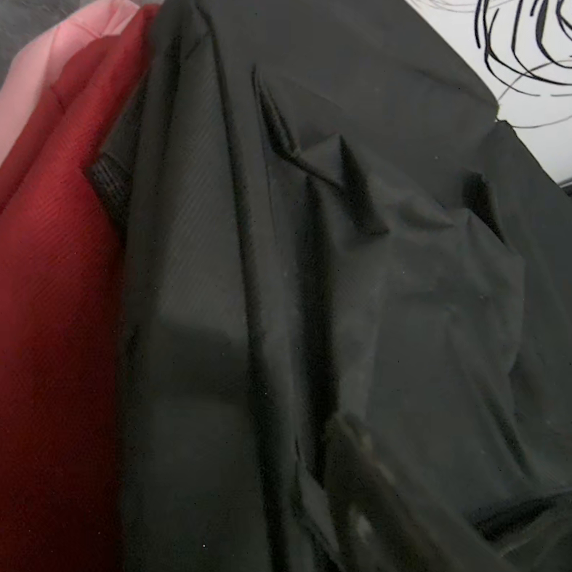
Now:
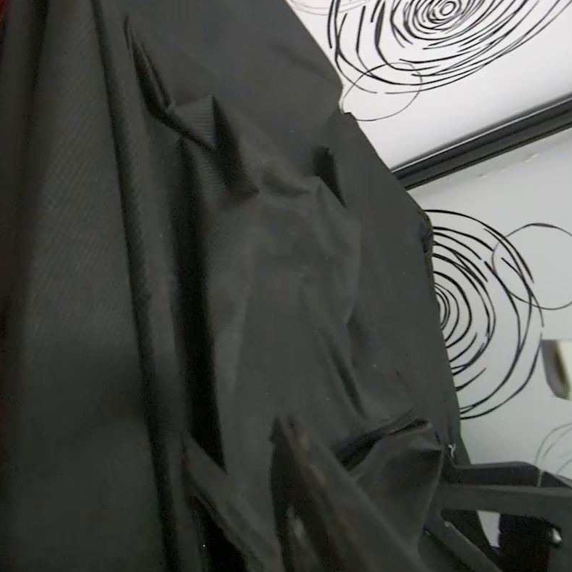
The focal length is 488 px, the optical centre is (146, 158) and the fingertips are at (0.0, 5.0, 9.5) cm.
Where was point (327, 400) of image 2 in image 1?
[482, 454]
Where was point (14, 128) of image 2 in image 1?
[149, 180]
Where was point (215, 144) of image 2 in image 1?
[343, 182]
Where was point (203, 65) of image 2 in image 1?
[333, 102]
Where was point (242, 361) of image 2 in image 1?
[371, 403]
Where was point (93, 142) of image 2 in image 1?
[214, 193]
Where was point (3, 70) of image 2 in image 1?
[143, 127]
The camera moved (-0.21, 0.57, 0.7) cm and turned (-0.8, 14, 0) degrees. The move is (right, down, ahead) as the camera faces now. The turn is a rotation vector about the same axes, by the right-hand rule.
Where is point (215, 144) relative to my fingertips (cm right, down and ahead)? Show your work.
Same point in image 1: (343, 182)
Lens distortion: small, but non-square pixels can throw off triangulation
Depth ≈ 16.3 cm
Right of the camera = (x − centre x) × depth ÷ focal length = (215 − 146) × 16.3 ÷ 488 = 2.3 cm
Down from the camera = (y − centre y) × depth ÷ focal length = (144 − 158) × 16.3 ÷ 488 = -0.5 cm
Offset = (right, down, depth) − fingertips = (2.3, -0.5, 16.3) − (0.0, 5.0, 9.5) = (2.3, -5.5, 6.8) cm
Between the fingers? no
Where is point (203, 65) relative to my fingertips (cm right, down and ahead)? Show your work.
Same point in image 1: (333, 102)
Lens distortion: small, but non-square pixels can throw off triangulation
Depth ≈ 17.6 cm
Right of the camera ≈ 2.1 cm
Down from the camera ≈ -3.1 cm
Offset = (right, down, depth) − fingertips = (2.1, -3.1, 17.6) − (0.0, 5.0, 9.5) = (2.1, -8.1, 8.1) cm
Between the fingers? no
